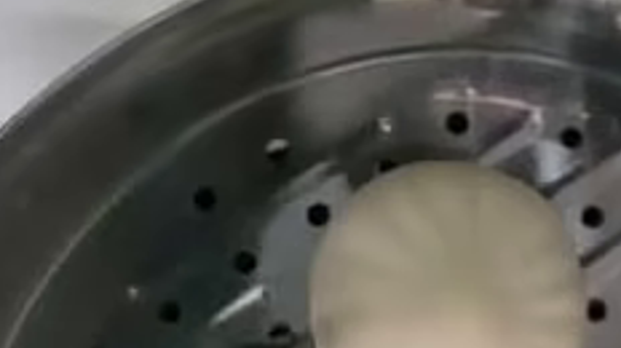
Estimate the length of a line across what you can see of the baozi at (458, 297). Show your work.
Real size ≈ 7.0 cm
Edges: (309, 297), (584, 297)
Apparent size = 584 − 309 = 275 px
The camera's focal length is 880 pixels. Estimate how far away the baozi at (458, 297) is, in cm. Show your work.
Depth = focal length × real size / apparent size = 880 × 7.0 / 275 = 22.4 cm
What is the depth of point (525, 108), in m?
0.27
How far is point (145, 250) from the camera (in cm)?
25.1
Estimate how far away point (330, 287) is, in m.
0.22
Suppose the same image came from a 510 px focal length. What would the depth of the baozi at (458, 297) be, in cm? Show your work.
Depth = focal length × real size / apparent size = 510 × 7.0 / 275 = 13.0 cm
